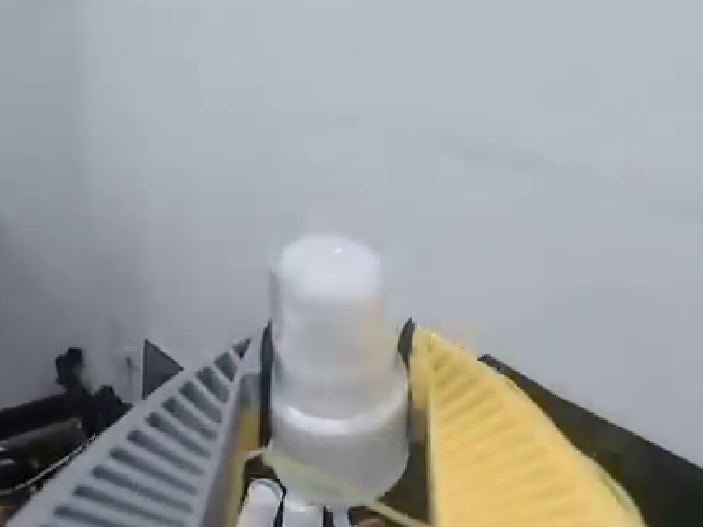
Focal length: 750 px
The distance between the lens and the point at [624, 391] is 29.9 inches.
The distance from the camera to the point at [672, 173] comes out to 26.2 inches.
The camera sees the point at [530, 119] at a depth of 29.8 inches.
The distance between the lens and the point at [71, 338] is 67.7 inches.
